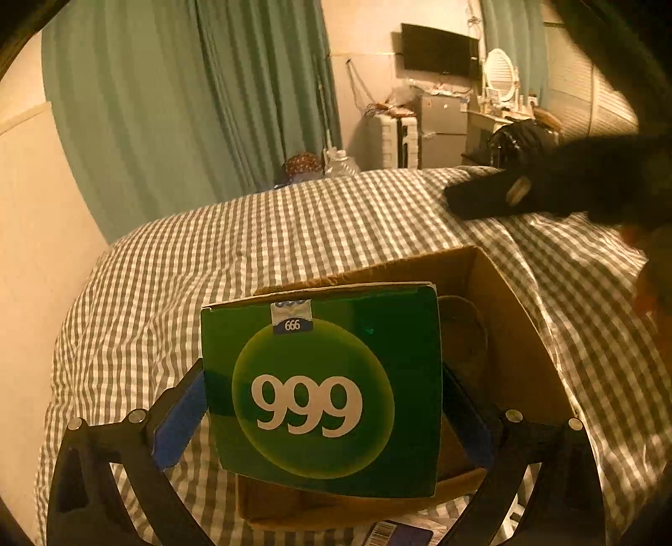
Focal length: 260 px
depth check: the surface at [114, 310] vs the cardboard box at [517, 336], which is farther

the surface at [114, 310]

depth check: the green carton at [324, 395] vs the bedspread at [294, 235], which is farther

the bedspread

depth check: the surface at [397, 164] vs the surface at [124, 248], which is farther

the surface at [397, 164]

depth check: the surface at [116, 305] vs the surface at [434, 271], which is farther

the surface at [116, 305]

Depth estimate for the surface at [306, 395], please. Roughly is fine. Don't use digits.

nine centimetres

